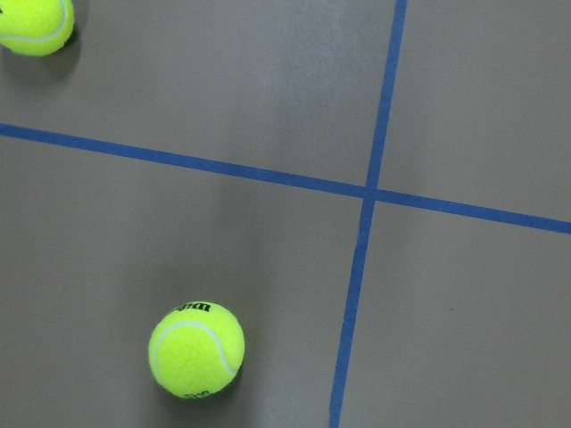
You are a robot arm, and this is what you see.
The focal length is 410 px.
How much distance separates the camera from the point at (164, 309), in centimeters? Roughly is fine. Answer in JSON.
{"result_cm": 34}

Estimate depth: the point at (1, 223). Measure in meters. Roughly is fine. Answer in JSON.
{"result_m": 0.35}

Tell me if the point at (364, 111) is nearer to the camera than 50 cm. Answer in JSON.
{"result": true}

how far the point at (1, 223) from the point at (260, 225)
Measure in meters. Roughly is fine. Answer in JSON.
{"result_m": 0.22}

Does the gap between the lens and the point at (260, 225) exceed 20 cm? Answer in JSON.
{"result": true}

